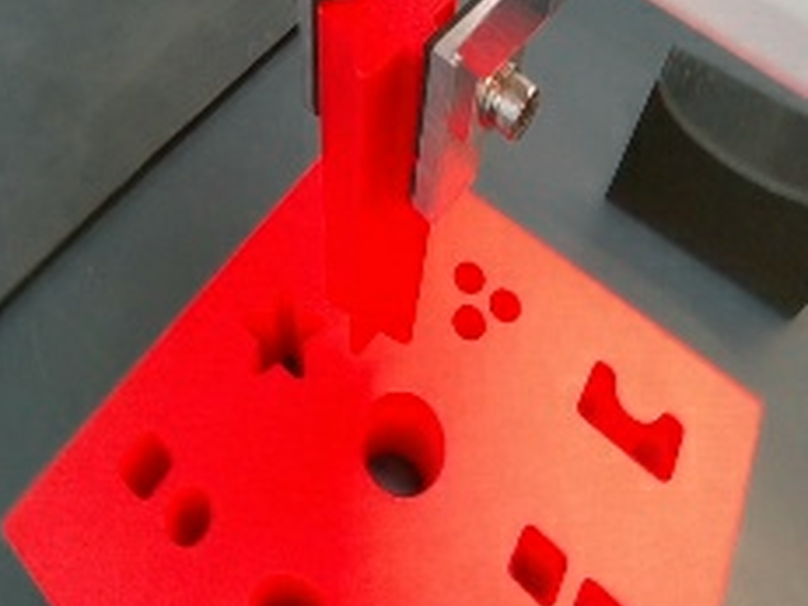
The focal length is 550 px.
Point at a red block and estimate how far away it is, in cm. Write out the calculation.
Pixel: (225, 488)
Edges: (85, 429), (757, 429)
Size in the image = 757 − 85 = 672 px
True size ≈ 29.1 cm
Depth = focal length × true size ÷ size in the image = 550 × 29.1 ÷ 672 = 23.8 cm
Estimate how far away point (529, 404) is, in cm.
24.1
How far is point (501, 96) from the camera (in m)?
0.112
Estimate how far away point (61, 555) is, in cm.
20.5
